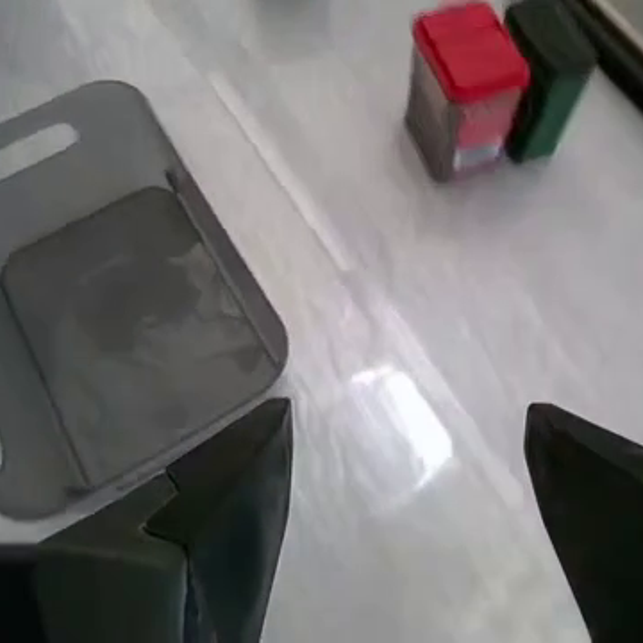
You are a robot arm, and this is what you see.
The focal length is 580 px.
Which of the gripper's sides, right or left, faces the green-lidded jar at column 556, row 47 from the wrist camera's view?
right
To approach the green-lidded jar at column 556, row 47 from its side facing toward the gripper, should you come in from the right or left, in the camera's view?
left
